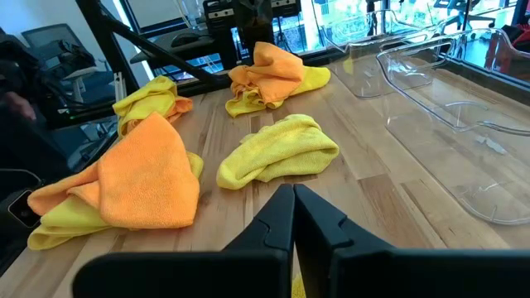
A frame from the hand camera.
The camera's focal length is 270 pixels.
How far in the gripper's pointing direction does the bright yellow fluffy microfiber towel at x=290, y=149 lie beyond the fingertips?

23.3 centimeters

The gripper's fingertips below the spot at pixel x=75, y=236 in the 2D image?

no

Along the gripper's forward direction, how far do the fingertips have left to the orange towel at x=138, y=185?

21.1 centimeters

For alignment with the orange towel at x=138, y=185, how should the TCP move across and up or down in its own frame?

18.0 centimeters to the left, 10.8 centimeters down

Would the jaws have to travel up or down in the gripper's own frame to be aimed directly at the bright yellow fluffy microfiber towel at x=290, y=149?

down

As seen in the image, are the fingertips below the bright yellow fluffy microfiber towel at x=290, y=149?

yes

